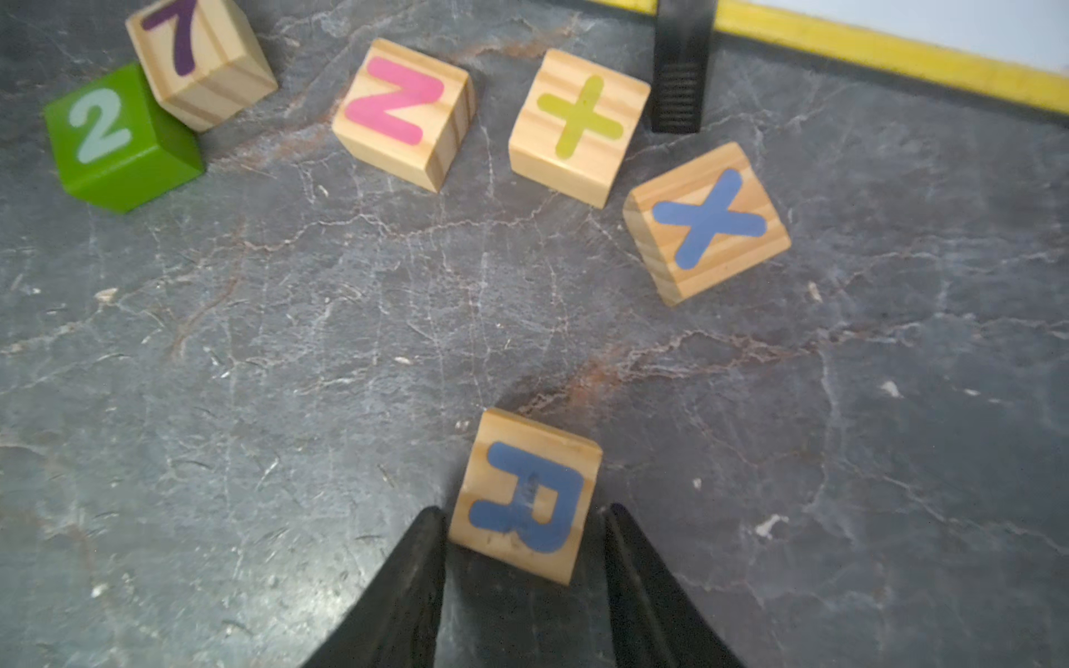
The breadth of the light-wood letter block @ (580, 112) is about 2.9cm.
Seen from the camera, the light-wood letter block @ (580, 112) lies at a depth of 9.8cm.
